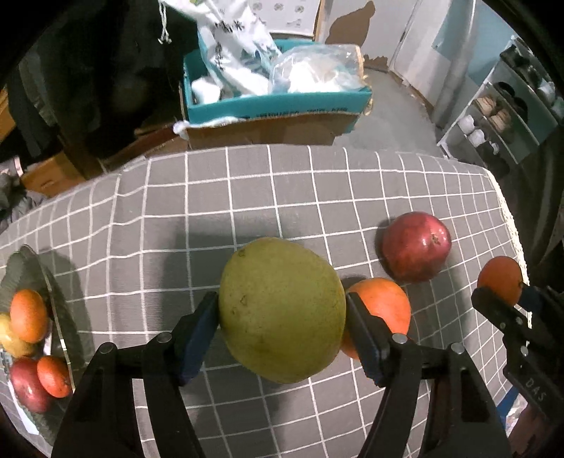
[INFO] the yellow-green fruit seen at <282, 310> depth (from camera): 84 mm
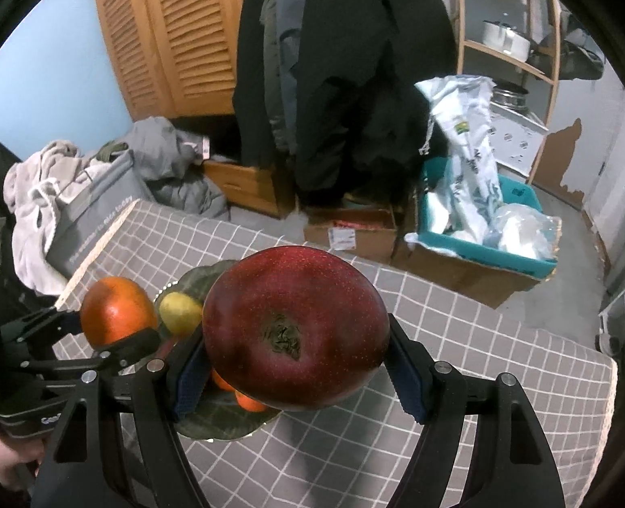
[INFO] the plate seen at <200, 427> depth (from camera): 235 mm
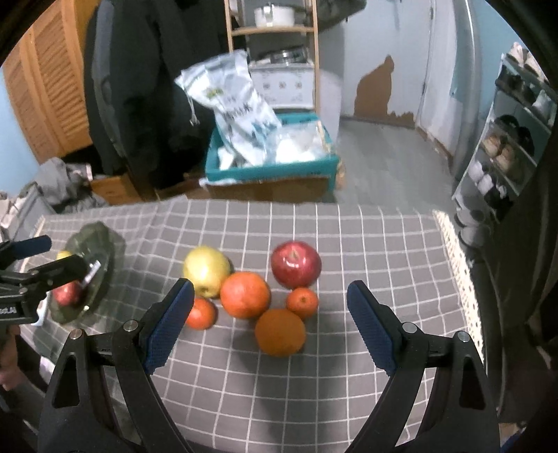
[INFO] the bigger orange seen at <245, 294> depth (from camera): 258 mm
